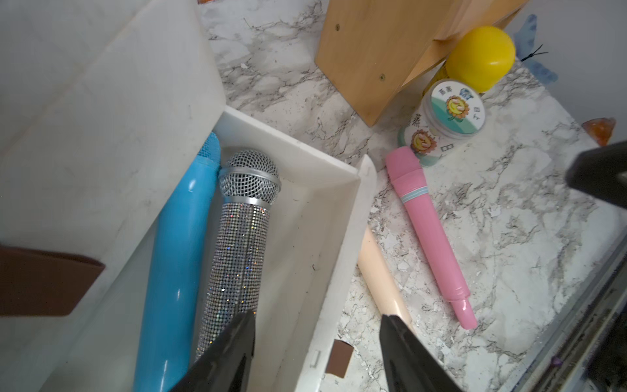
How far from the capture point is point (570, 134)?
0.42 m

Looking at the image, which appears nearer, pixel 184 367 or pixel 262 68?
pixel 184 367

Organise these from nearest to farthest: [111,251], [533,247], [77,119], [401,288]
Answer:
[77,119]
[111,251]
[401,288]
[533,247]

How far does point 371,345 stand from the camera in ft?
0.88

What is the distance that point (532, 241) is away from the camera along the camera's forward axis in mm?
341

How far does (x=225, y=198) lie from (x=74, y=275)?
0.09 meters

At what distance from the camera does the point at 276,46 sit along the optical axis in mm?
380

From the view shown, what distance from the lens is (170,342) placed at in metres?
0.15

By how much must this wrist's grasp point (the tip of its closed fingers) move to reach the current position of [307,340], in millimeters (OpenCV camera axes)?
(-6, 28, 36)

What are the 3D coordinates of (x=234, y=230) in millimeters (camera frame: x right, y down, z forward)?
(-59, 21, 157)

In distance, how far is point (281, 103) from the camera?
348 mm

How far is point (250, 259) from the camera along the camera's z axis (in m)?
0.16

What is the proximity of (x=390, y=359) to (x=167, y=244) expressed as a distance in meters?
0.16

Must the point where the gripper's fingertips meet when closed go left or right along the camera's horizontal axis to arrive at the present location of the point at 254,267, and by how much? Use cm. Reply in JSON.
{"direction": "left", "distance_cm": 4.5}

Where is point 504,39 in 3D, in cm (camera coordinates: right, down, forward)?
(23.0, -18.4, 26.8)

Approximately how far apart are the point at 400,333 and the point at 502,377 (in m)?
0.33

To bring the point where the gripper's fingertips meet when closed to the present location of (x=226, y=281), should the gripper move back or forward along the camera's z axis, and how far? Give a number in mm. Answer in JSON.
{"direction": "forward", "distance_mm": 55}

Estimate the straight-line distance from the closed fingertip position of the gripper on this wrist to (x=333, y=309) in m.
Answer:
0.04

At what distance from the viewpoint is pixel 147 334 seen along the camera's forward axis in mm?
150

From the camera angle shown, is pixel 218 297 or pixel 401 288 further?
pixel 401 288

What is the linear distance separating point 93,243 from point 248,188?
0.278ft

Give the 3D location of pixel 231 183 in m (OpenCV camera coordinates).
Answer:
(-0.063, -0.011, 0.162)

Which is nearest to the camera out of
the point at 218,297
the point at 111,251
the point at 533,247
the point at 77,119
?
the point at 77,119

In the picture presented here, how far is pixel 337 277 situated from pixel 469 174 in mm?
338

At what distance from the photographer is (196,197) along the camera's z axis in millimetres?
165

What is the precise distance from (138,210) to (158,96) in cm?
6.1

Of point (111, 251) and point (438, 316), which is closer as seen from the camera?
point (111, 251)
